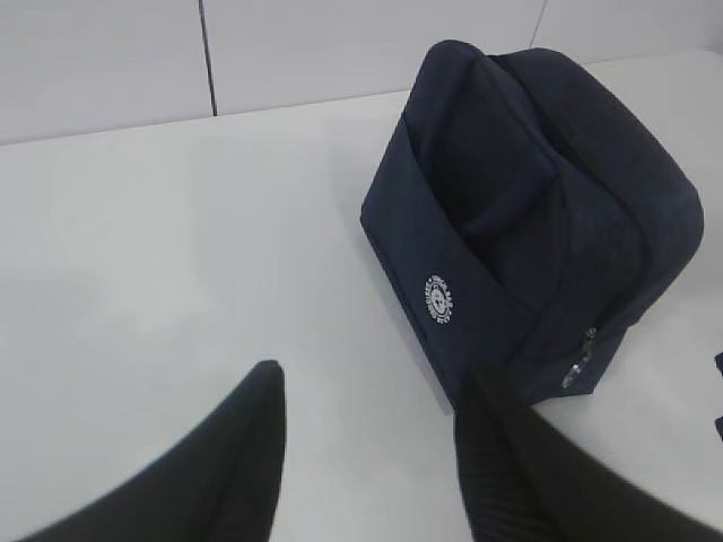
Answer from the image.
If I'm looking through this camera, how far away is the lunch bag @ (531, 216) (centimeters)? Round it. 32
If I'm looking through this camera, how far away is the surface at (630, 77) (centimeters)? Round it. 81
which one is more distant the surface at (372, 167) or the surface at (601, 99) surface at (372, 167)
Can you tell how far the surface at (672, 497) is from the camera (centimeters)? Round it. 40
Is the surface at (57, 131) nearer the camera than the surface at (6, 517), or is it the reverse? surface at (6, 517)
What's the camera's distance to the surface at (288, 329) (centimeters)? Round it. 45
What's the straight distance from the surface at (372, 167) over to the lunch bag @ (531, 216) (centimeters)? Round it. 30
